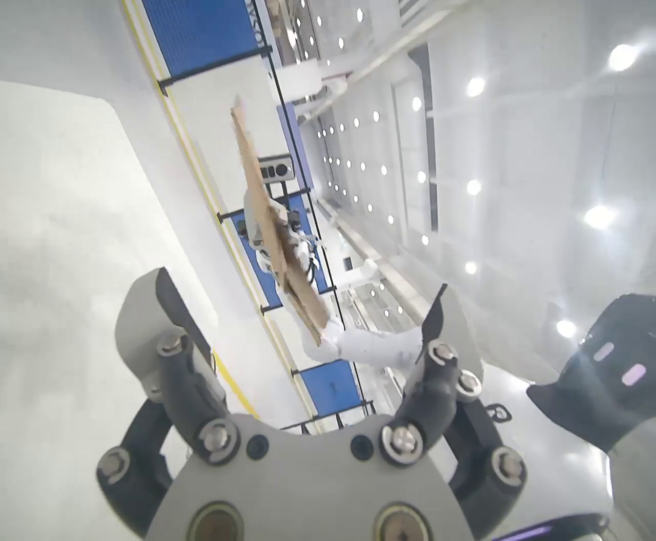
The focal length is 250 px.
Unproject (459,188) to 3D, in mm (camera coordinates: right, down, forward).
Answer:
(2605, -1535, 4269)

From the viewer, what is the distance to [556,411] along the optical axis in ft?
1.135

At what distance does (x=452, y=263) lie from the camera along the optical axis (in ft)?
16.264

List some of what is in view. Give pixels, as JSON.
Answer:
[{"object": "carton", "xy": [271, 230]}]

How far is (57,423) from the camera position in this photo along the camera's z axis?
0.755 ft

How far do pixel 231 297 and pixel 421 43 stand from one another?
5.219m

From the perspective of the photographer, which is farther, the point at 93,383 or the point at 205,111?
the point at 205,111

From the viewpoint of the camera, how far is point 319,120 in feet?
21.699

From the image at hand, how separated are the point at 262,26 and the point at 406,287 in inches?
216.52

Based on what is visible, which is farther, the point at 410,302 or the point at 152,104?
the point at 410,302

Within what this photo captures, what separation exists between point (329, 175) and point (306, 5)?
3725mm

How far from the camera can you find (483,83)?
3314mm

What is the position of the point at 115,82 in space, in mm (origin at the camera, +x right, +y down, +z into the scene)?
(-1384, -1346, 1569)

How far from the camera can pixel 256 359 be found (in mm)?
2796

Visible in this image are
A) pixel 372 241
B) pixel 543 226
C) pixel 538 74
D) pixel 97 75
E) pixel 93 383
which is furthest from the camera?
pixel 372 241

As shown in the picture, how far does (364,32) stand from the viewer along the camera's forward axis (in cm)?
461.5

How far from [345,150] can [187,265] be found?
24.056 ft

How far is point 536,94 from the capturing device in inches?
109.66
